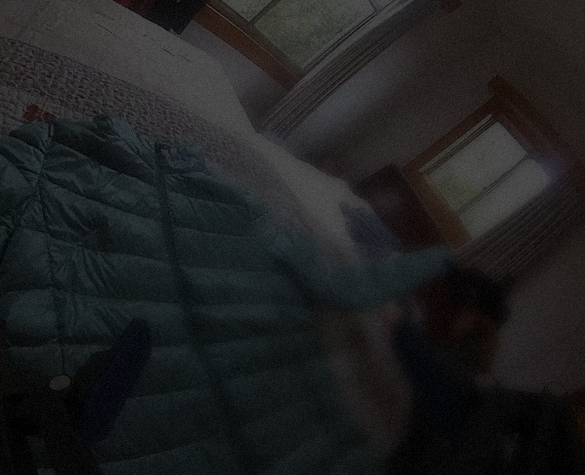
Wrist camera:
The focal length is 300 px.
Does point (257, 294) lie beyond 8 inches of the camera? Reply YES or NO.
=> YES
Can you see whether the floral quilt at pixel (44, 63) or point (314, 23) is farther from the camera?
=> point (314, 23)
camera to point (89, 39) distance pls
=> 18.0 inches
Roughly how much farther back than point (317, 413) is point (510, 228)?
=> 68.0 inches
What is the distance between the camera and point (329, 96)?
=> 91.2 inches
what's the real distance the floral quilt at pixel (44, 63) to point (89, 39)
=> 9.1 inches
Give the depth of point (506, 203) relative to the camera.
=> 90.5 inches
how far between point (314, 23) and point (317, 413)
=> 98.3 inches
